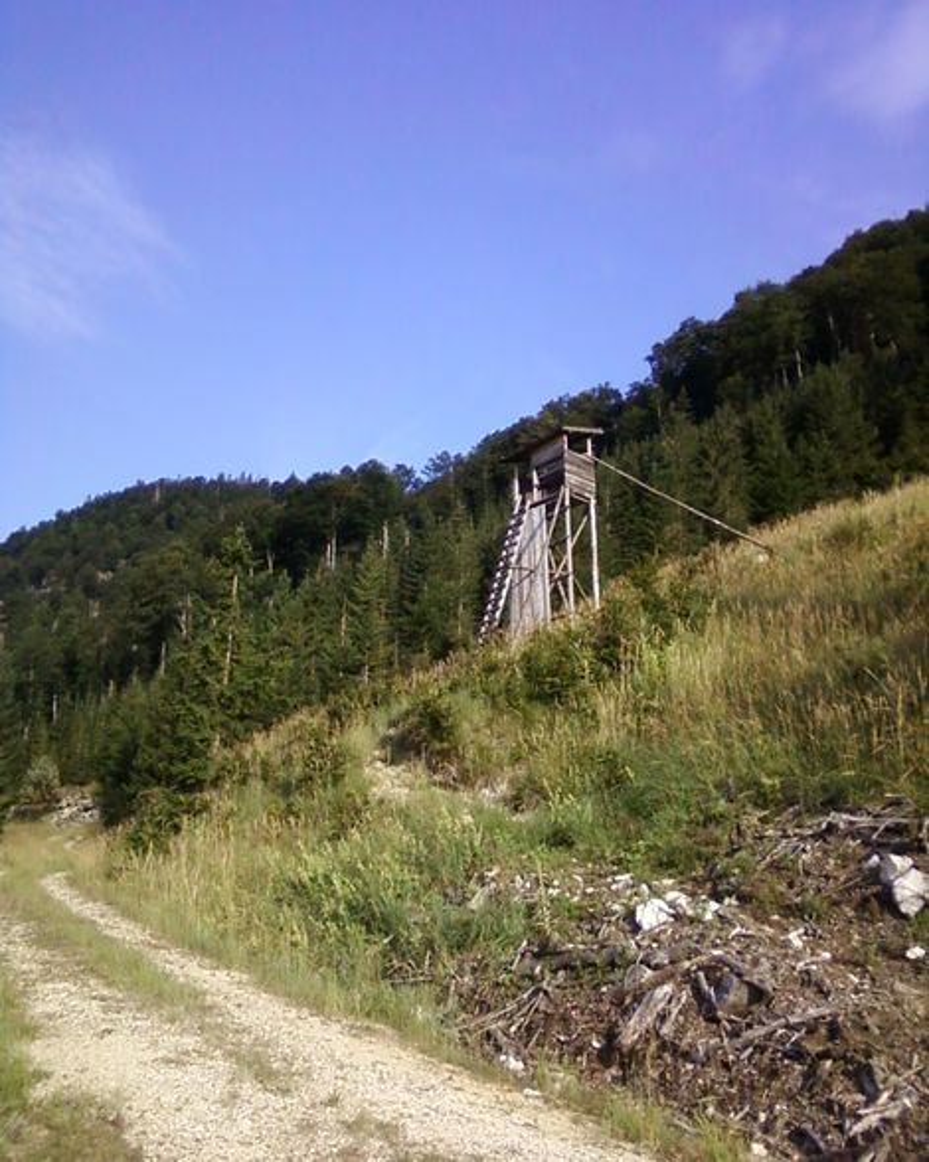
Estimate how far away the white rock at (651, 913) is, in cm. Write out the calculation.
Edge pixels: (634, 915), (673, 915)
Real size ≈ 19.3 cm
Apparent size = 673 - 634 = 39 px
Focal length ≈ 910 px
Distance = focal length × real size / apparent size = 910 × 19.3 / 39 = 450.3 cm
